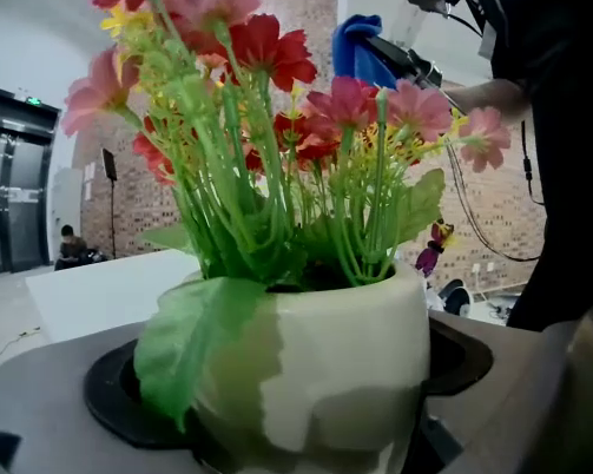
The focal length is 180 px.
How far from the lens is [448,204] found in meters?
1.358

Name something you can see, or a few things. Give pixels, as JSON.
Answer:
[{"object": "round white-and-green ceramic flower pot", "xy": [324, 359]}]

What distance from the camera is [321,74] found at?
1383 mm

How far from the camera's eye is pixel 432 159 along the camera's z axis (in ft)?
4.382

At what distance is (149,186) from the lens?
1.761m

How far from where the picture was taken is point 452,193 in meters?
1.340

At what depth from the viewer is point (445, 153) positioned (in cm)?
130.6
